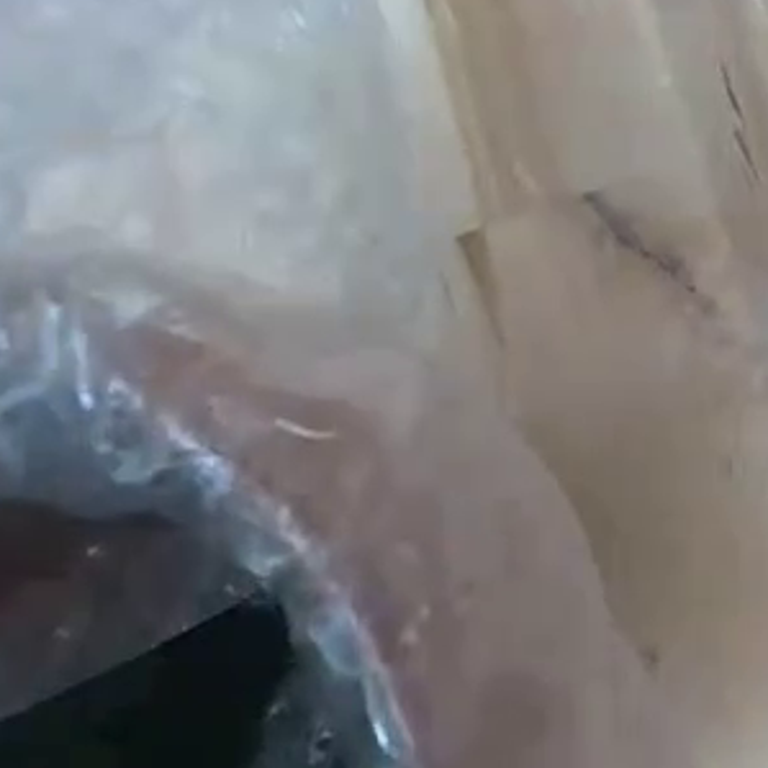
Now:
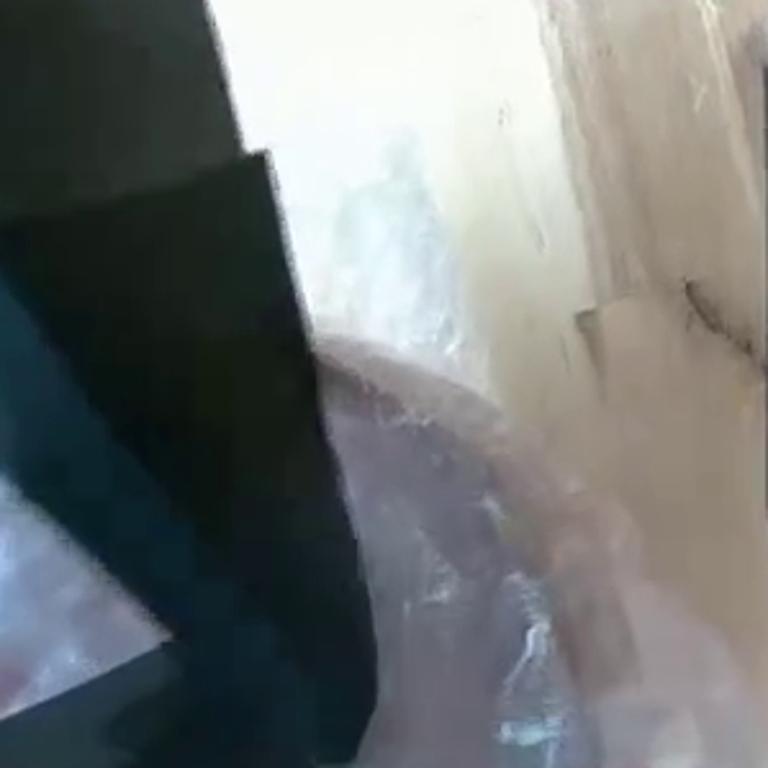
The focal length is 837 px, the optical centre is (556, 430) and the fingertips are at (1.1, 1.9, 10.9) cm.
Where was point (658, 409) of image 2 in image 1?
[569, 344]
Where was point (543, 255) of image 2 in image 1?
[410, 169]
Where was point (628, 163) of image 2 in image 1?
[509, 47]
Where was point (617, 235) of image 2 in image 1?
[501, 139]
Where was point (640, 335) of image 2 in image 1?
[536, 254]
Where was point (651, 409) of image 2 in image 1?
[556, 350]
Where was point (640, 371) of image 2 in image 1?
[540, 297]
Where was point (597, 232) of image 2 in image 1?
[476, 137]
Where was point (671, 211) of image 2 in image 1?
[566, 108]
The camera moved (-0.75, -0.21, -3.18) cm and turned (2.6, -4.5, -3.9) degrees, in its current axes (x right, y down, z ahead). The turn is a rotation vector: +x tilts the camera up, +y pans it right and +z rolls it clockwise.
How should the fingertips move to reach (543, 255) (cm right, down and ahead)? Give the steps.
Same point in image 1: (410, 169)
Lens distortion: small
Without the rotation = (410, 169) rotated by (-2.6, 4.5, 3.9) degrees = (495, 206)
Parallax in y = 206 - 255 = -49 px
Pixels from centre = 206 - 430 = -224 px
Depth = (focal length · move down - pixels from centre · move ahead) / parallax = (837 · (-0.21) - (-224) · (-3.18)) / (-49) = (-175.77 - 712.32) / (-49) = -888.09 / (-49) = 18.1 cm
Right of the camera = (x - centre x) · depth / focal length = (543 - 556) · 18.1 / 837 = -0.3 cm
Down from the camera = (y - centre y) · depth / focal length = (255 - 430) · 18.1 / 837 = -3.8 cm
From the fingertips = (right, down, depth) - fingertips = (-0.3, -3.8, 18.1) - (1.1, 1.9, 10.9) = (-1.4, -5.7, 7.2) cm
Would the fingertips close on that exact spot? no
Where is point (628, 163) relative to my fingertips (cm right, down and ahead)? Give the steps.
Same point in image 1: (509, 47)
Lens distortion: small
Without the rotation = (509, 47) rotated by (-2.6, 4.5, 3.9) degrees = (599, 92)
Parallax in y = 92 - 163 = -71 px
Pixels from centre = 92 - 430 = -338 px
Depth = (focal length · move down - pixels from centre · move ahead) / parallax = (837 · (-0.21) - (-338) · (-3.18)) / (-71) = (-175.77 - 1074.84) / (-71) = -1250.61 / (-71) = 17.6 cm
Right of the camera = (x - centre x) · depth / focal length = (628 - 556) · 17.6 / 837 = 1.5 cm
Down from the camera = (y - centre y) · depth / focal length = (163 - 430) · 17.6 / 837 = -5.6 cm
From the fingertips = (right, down, depth) - fingertips = (1.5, -5.6, 17.6) - (1.1, 1.9, 10.9) = (0.4, -7.5, 6.7) cm
Would the fingertips close on that exact spot? no
